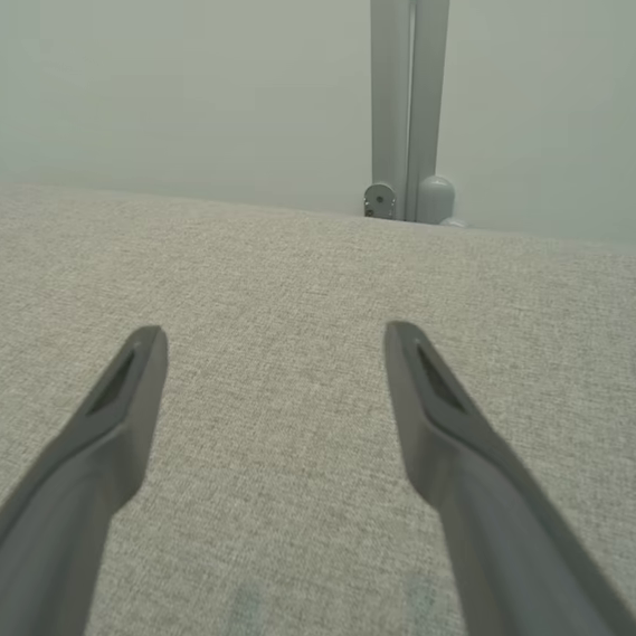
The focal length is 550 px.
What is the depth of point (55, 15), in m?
0.664
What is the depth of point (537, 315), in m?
0.236
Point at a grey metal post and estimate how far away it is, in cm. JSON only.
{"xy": [410, 64], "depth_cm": 54.7}
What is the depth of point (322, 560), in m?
0.160
